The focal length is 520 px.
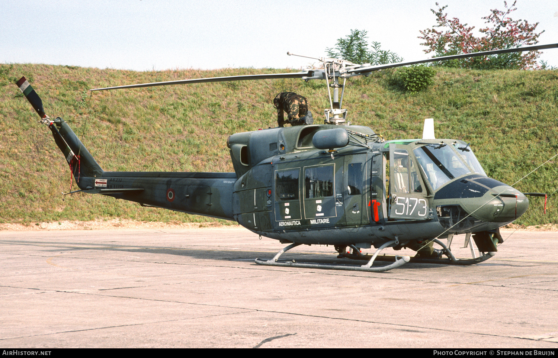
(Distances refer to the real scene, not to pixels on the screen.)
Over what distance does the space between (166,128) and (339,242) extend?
29.3 meters

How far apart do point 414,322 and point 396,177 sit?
4.38 metres

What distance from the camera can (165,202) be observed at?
46.3ft

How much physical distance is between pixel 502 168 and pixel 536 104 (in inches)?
333

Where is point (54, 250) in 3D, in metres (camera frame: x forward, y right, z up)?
(15.34, -6.58, -2.10)

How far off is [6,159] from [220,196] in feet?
81.9

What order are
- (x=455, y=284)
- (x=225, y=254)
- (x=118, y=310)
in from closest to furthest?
1. (x=118, y=310)
2. (x=455, y=284)
3. (x=225, y=254)

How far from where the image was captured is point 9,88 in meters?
38.7

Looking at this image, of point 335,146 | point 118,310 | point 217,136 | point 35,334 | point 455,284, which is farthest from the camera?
point 217,136

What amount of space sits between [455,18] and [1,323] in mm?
52033

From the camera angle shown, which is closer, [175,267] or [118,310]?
[118,310]

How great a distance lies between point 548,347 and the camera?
4.43 meters

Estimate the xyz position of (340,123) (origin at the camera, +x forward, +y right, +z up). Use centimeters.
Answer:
(1138, 135, 120)

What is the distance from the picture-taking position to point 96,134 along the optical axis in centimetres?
3666

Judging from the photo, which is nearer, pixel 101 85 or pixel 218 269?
pixel 218 269

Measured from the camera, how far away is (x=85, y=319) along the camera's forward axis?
19.2 feet

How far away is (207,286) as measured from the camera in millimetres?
8422

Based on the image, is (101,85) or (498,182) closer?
(498,182)

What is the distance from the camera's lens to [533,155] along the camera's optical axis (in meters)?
30.4

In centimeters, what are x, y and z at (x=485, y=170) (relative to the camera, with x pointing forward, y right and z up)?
(3009, 1187, 51)

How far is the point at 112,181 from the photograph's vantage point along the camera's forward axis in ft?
50.1

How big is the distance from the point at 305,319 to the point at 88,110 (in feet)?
120

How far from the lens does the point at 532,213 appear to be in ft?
85.5
